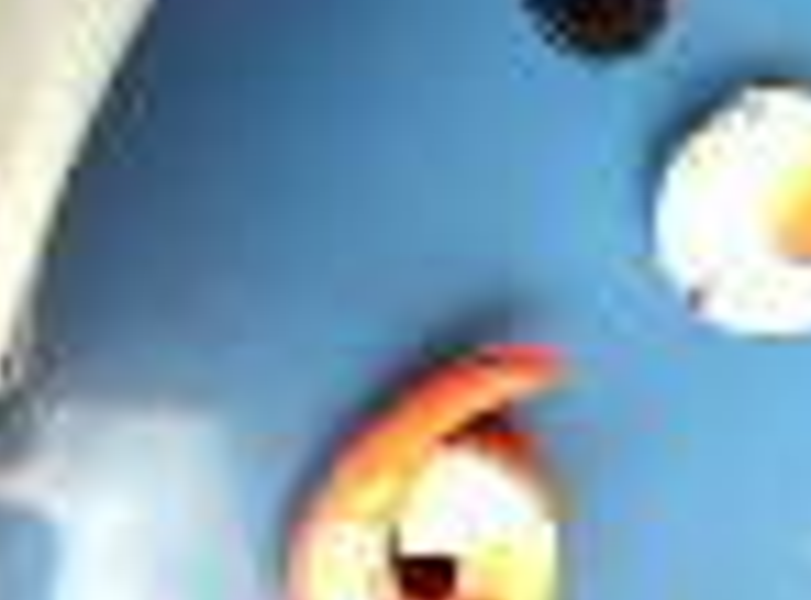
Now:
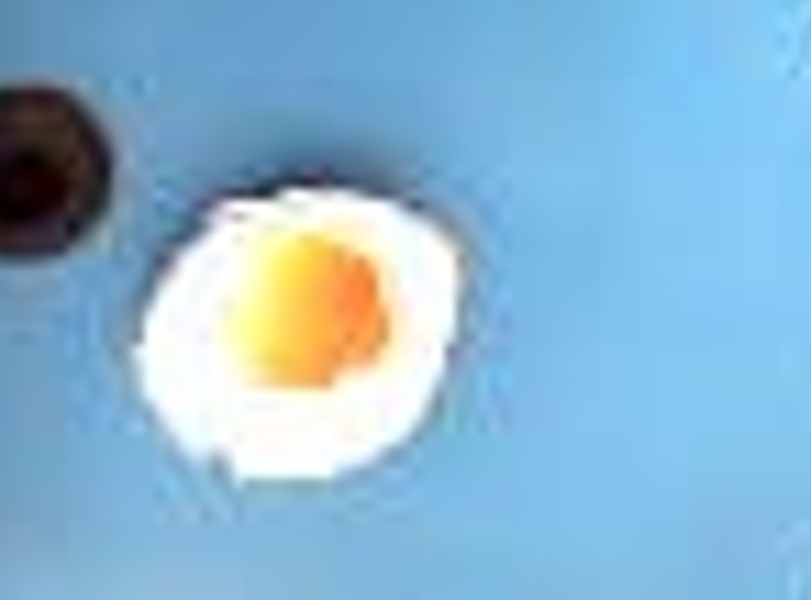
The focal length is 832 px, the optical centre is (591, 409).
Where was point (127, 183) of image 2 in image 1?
[670, 26]
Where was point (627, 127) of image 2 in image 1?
out of view
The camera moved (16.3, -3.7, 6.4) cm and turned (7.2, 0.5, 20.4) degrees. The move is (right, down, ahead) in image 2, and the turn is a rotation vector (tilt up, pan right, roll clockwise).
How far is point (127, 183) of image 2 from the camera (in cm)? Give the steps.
Match in image 1: (670, 26)
Lens distortion: too large to triangulate
Depth ≈ 30.1 cm
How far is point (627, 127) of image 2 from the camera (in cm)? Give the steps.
Match in image 1: out of view, so can't triangulate
Depth ≈ 44.4 cm
